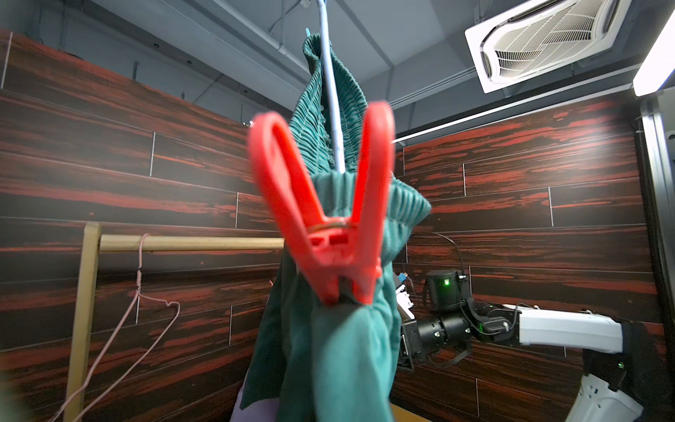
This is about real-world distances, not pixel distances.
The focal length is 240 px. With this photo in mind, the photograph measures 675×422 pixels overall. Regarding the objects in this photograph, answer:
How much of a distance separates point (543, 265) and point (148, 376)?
106.8 cm

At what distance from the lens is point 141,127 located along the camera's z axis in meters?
0.588

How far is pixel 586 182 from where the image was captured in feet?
2.094

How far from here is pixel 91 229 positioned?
383 mm

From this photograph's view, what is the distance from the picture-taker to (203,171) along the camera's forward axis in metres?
0.693

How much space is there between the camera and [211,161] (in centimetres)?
71.5

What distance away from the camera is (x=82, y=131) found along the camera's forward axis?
50.8cm

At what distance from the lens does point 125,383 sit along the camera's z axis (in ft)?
1.763

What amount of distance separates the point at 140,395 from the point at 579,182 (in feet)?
4.022

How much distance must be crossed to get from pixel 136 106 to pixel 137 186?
0.187m

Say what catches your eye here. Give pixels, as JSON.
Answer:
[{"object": "red-pink clothespin", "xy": [329, 222]}]

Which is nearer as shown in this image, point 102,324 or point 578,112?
point 102,324

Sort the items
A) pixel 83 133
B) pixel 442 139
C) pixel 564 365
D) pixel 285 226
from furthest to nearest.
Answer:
pixel 442 139 > pixel 564 365 > pixel 83 133 > pixel 285 226

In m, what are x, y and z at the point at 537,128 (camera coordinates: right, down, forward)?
(0.578, -0.243, 0.715)

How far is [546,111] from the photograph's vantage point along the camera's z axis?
2.319 ft

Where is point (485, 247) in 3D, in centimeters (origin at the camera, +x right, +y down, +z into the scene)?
(44.8, 10.2, 76.3)

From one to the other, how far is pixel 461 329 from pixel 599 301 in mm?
492

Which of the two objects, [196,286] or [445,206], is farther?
[445,206]
